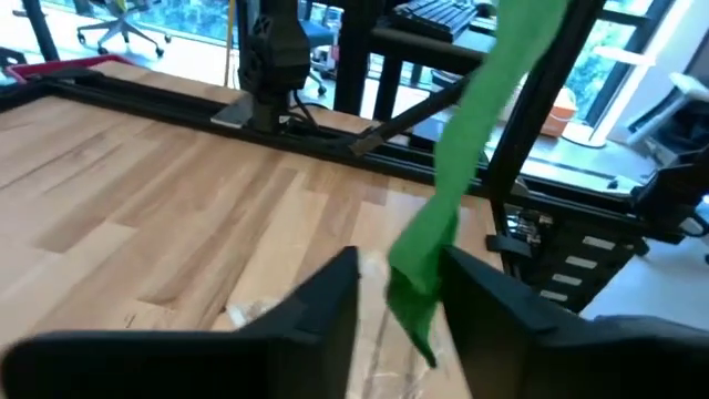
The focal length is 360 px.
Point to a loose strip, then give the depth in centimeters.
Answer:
(486, 100), 9.6 centimeters

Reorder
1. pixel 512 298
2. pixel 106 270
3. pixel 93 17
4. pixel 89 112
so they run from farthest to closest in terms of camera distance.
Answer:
pixel 93 17 → pixel 89 112 → pixel 106 270 → pixel 512 298

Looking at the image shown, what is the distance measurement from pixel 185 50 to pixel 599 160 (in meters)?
3.414

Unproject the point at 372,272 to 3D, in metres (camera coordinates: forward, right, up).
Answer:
(0.390, 0.016, -0.075)

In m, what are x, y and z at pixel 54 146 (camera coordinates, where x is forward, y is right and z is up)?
(0.474, -0.406, 0.075)

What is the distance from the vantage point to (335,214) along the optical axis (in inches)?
17.98

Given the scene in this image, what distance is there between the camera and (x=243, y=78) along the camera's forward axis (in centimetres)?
51.5

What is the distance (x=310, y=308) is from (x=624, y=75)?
3315mm

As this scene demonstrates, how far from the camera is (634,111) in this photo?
253.8 cm

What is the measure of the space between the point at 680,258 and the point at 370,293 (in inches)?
82.83

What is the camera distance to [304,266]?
1.249ft

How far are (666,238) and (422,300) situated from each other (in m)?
0.590

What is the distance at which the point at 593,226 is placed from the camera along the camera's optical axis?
0.516 meters

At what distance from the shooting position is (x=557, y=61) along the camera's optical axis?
16.02 inches

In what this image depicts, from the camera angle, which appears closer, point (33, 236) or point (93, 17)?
point (33, 236)

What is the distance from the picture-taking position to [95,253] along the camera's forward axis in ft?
1.152

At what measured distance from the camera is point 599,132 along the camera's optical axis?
2.738 metres

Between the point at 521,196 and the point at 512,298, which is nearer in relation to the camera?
the point at 512,298
